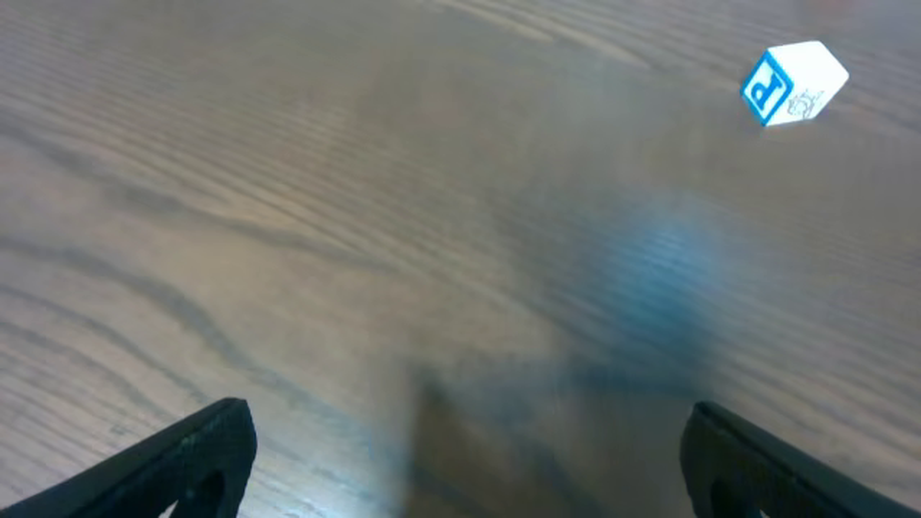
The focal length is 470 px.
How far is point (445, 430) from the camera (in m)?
0.181
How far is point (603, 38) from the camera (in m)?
0.290
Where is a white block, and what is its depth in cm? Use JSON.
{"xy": [797, 78], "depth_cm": 23.0}
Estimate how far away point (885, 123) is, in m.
0.257
